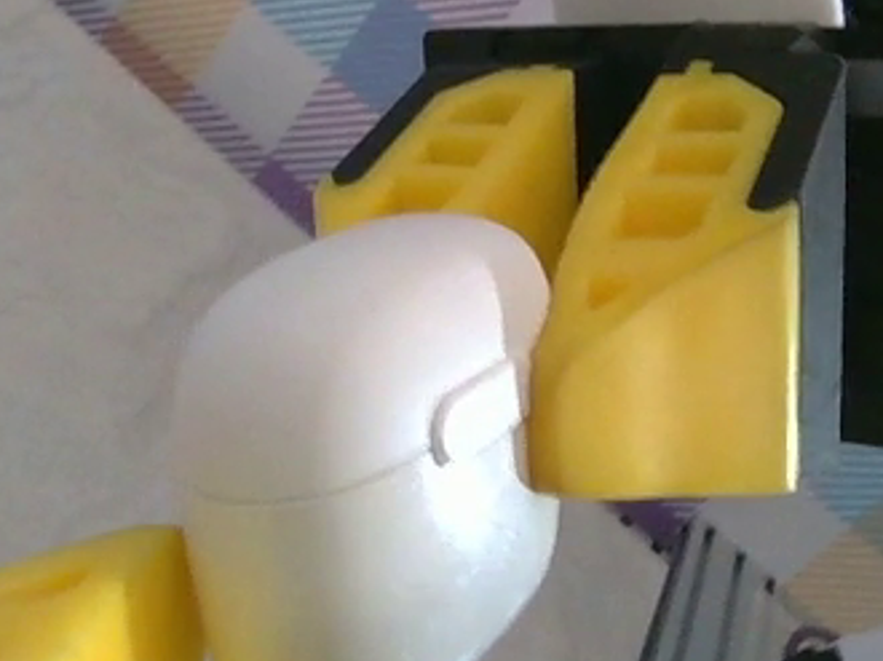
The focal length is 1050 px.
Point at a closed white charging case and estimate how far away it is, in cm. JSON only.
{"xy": [362, 477], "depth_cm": 8.3}
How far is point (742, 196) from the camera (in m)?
0.117
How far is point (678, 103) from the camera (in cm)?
13.8
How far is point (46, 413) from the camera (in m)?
0.500
